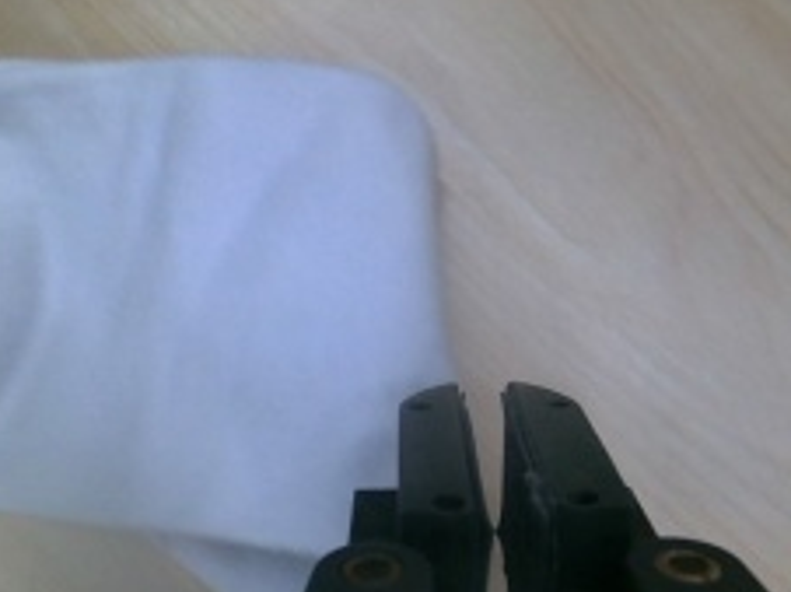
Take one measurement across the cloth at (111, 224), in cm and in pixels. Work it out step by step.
Physical size ~ 9.5 cm
Edges: (6, 509), (172, 62)
Size in the image = sqrt((172 - 6)**2 + (509 - 62)**2) = 477 px
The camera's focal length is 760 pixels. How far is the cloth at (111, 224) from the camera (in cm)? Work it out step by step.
Distance = focal length * physical size / size in the image = 760 * 9.5 / 477 = 15.1 cm
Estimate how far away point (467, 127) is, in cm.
15.4
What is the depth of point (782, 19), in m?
0.148
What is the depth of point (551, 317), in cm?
15.2
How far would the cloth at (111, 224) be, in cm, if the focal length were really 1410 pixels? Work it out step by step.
Distance = focal length * physical size / size in the image = 1410 * 9.5 / 477 = 28.1 cm
